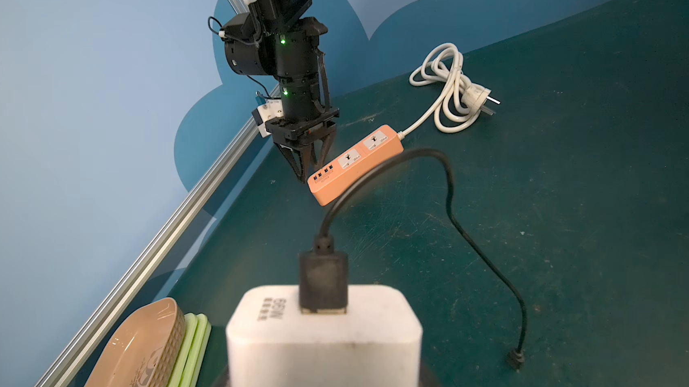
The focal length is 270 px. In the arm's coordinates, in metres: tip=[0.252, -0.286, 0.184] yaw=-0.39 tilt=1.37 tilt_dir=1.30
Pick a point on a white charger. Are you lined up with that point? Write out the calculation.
White charger: pixel (323, 356)
Spot straight below the gripper: (322, 350)
Error right in the image ≈ 0.017 m
Error up in the image ≈ -0.015 m
Image right, in the arm's axes = (cos(yaw), sin(yaw)) = (cos(-0.39), sin(-0.39)) = (0.925, -0.380)
Image up, in the arm's axes = (-sin(yaw), cos(yaw)) = (0.380, 0.925)
Move = error right × image right + error up × image up = 0.017 × (0.925, -0.380) + (-0.015) × (0.380, 0.925) = (0.010, -0.020) m
Target = tip + move = (0.252, -0.286) + (0.010, -0.020) = (0.262, -0.306) m
Length of the move = √(0.010² + (-0.020)²) = 0.022 m
Lined up (within 0.02 m)? 0.022 ≥ 0.02, so no
